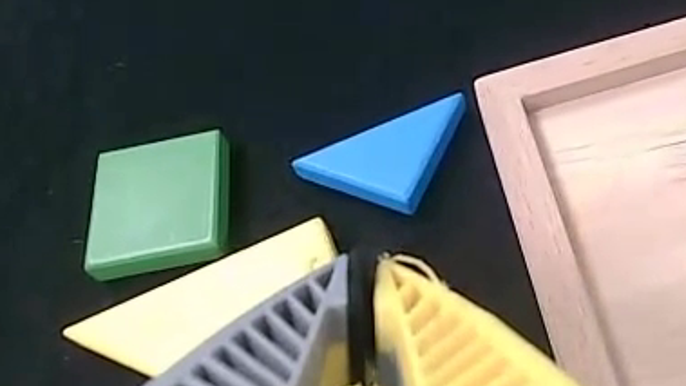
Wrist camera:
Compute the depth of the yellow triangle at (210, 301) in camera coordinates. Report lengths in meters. Around 0.187 meters
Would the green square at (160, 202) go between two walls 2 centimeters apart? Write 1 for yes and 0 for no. 0
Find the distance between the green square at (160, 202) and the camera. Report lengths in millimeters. Around 204 millimeters
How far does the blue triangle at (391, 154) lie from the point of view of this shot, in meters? Around 0.201 meters
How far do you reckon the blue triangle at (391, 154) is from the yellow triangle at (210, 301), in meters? Around 0.054 meters
